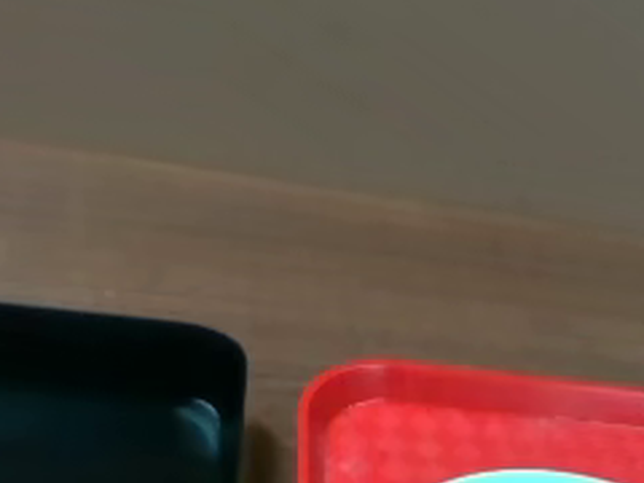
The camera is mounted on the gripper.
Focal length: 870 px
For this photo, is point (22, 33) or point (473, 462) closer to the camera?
Point (473, 462).

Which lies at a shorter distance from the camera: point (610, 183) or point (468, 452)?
Point (468, 452).

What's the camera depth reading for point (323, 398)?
38.5 centimetres.

